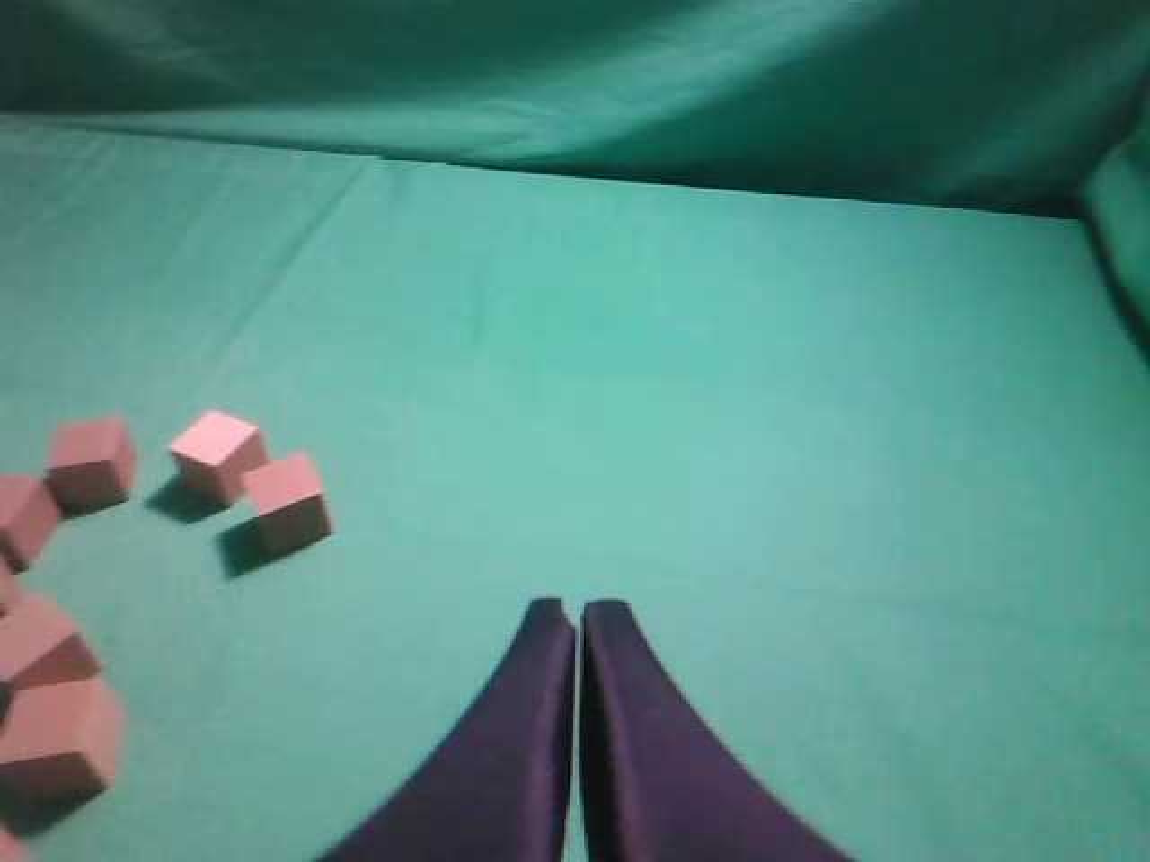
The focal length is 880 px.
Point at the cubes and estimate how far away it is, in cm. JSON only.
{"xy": [288, 500], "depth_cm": 39.9}
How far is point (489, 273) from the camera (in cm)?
57.8
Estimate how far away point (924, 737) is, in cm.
33.7
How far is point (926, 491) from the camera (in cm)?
42.6
